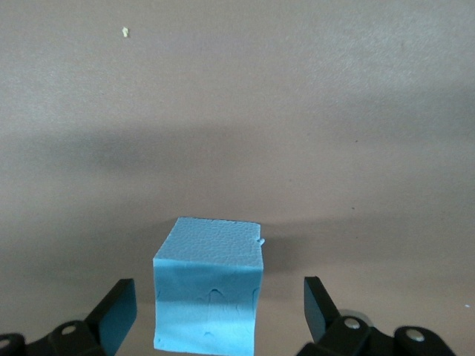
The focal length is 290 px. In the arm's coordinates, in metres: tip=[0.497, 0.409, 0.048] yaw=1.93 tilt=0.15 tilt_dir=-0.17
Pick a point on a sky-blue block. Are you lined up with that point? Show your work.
Sky-blue block: at (208, 266)
Going straight down, the gripper lands at: (220, 283)
Error right in the picture ≈ -0.003 m
Error up in the picture ≈ 0.020 m
Picture right, in the arm's axes = (cos(yaw), sin(yaw)) = (cos(1.93), sin(1.93)) = (-0.352, 0.936)
Picture up, in the arm's axes = (-sin(yaw), cos(yaw)) = (-0.936, -0.352)
Move = error right × picture right + error up × picture up = -0.003 × (-0.352, 0.936) + 0.020 × (-0.936, -0.352) = (-0.018, -0.010) m
Target = tip + move = (0.497, 0.409) + (-0.018, -0.010) = (0.479, 0.399) m
Distance to move = √((-0.018)² + (-0.010)²) = 0.021 m
Lined up (within 0.02 m)? 0.021 ≥ 0.02, so no
